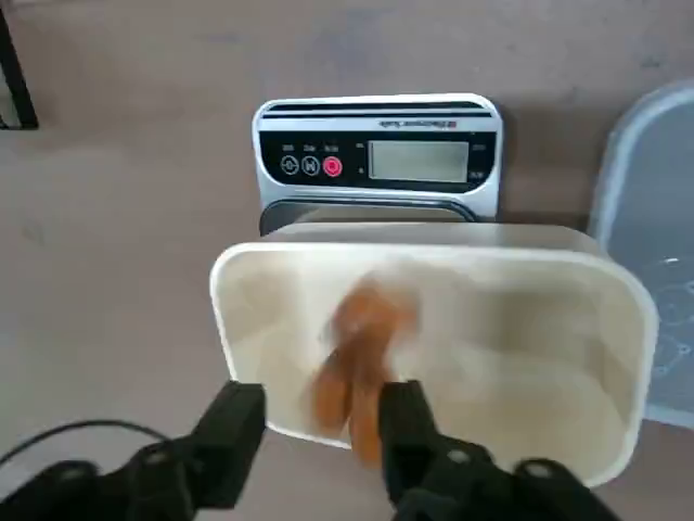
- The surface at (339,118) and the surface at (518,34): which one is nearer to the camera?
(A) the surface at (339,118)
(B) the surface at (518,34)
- B
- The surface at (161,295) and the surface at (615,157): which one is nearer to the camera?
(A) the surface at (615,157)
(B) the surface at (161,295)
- A
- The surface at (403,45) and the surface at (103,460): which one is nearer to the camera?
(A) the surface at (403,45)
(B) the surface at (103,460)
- A
